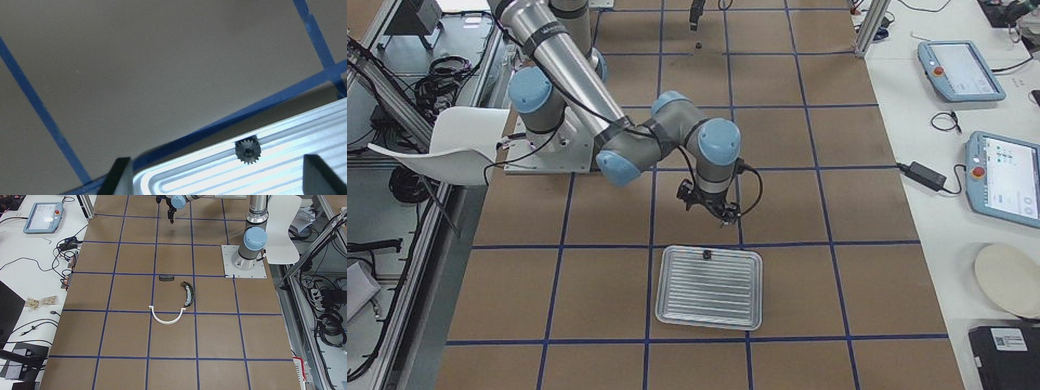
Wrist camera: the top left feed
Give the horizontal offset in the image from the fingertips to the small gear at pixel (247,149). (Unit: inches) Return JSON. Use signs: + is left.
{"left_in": -1.3}
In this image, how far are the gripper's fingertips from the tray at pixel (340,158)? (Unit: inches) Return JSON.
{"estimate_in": 5.8}
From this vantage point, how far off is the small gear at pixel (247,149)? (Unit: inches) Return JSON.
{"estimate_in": 9.3}
